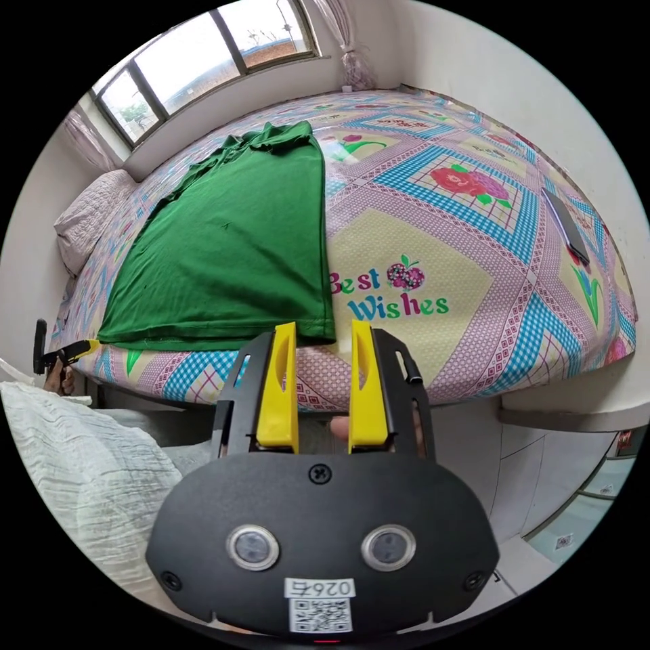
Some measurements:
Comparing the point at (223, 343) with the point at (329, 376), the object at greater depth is the point at (223, 343).
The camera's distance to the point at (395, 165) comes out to 30.1cm.
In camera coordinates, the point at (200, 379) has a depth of 22.6cm.
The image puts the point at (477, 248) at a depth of 21.4cm.
